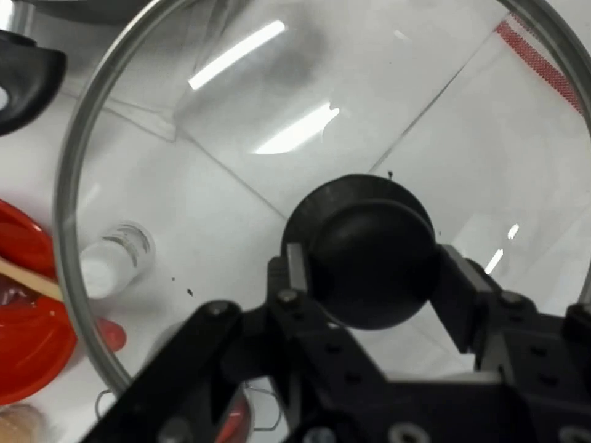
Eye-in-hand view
camera range to the white bottle near [112, 258] (mm)	282
the point at [219, 268] distance from lens (mm)	360
the point at [318, 195] vs the point at [164, 315] farther	point at [164, 315]
the point at [295, 181] depth from viewpoint (mm)	345
